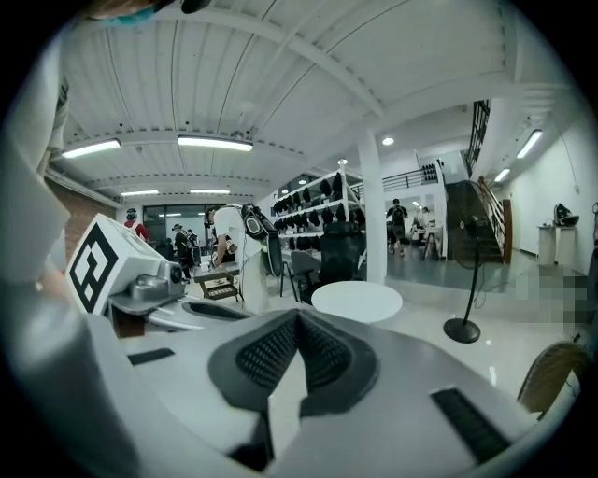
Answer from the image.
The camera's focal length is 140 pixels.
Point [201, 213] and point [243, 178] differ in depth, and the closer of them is point [243, 178].
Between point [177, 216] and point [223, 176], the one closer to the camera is point [223, 176].
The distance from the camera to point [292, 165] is 3.39 m.
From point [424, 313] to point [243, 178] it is 5.05 m.
